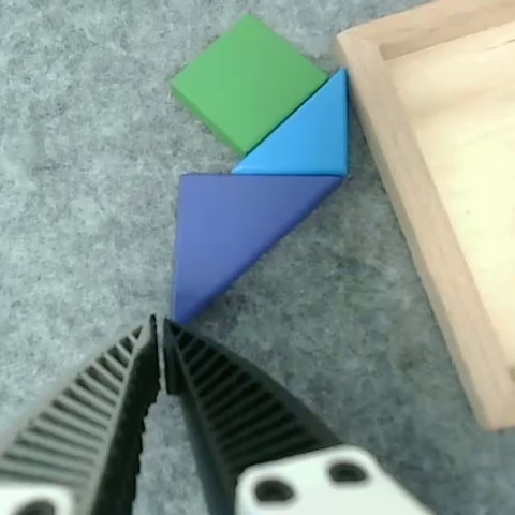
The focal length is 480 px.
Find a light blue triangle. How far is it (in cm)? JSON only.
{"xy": [307, 145], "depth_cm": 14.2}
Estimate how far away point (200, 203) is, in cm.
14.2
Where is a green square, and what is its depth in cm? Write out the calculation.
Location: (250, 79)
Edges: (205, 123), (286, 42)
Apparent size = √((286 - 205)² + (123 - 42)²) = 115 px
Physical size ≈ 3.6 cm
Distance = focal length × physical size / apparent size = 480 × 3.6 / 115 = 15.0 cm
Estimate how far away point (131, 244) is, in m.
0.151
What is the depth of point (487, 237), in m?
0.136
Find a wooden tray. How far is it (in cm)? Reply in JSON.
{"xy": [453, 77], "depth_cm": 14.8}
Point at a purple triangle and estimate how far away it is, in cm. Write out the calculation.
Location: (233, 217)
Edges: (188, 174), (262, 255)
Apparent size = √((262 - 188)² + (255 - 174)²) = 110 px
Physical size ≈ 3.3 cm
Distance = focal length × physical size / apparent size = 480 × 3.3 / 110 = 14.4 cm
